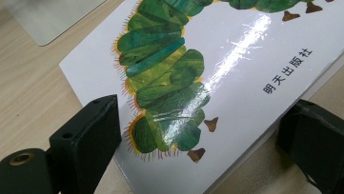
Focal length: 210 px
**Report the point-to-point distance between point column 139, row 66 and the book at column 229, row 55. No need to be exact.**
45 mm

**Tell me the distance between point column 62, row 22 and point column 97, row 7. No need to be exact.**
38 mm

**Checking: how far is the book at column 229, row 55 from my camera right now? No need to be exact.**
89 mm

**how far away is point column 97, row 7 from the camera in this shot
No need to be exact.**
207 mm

